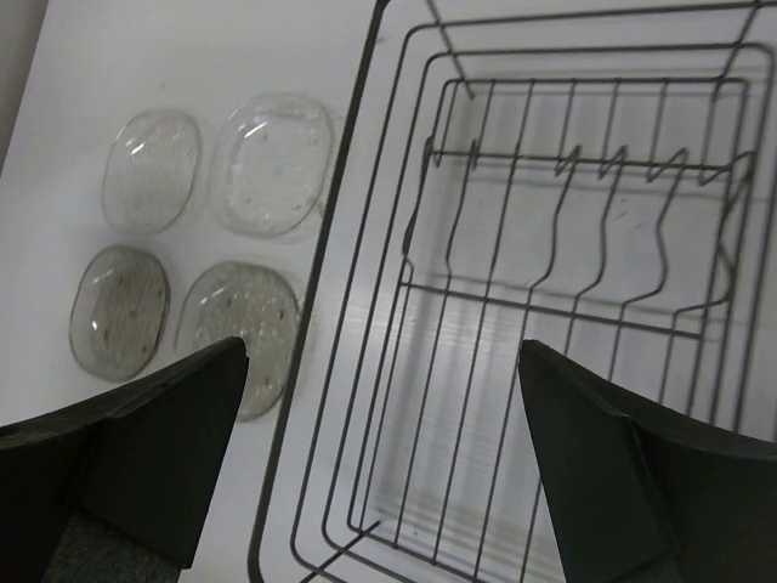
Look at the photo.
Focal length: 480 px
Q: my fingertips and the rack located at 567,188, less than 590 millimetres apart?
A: yes
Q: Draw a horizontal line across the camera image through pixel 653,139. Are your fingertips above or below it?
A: below
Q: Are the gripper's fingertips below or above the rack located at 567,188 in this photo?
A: below
